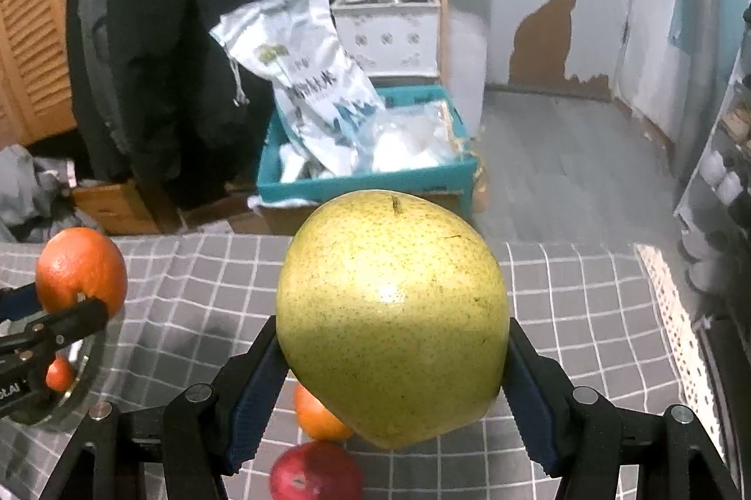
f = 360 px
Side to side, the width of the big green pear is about 6.4 cm.
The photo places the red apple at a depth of 19.8 cm.
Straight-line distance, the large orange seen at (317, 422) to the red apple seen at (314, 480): 4.7 cm.
